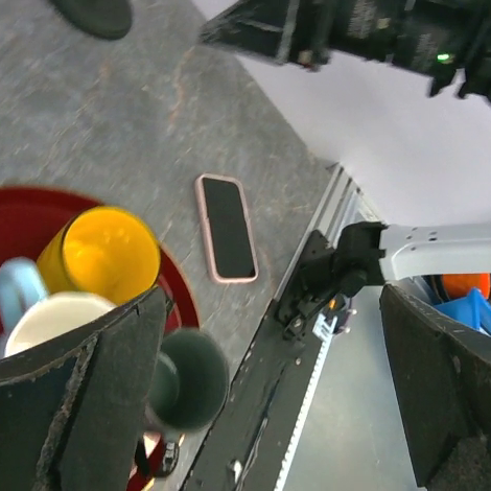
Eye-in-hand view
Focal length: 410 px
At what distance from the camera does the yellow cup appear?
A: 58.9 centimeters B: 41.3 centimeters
B
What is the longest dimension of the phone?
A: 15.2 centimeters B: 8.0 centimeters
A
